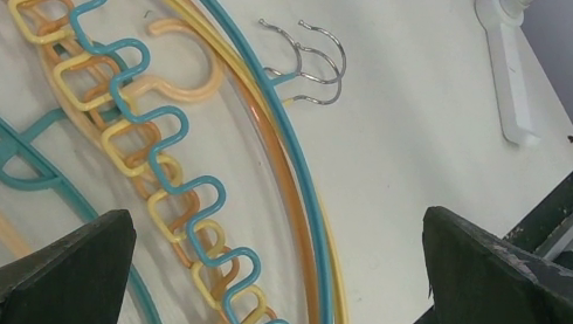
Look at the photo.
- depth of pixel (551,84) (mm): 711
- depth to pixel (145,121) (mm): 297
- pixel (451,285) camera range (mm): 124
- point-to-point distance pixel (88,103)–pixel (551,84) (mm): 648
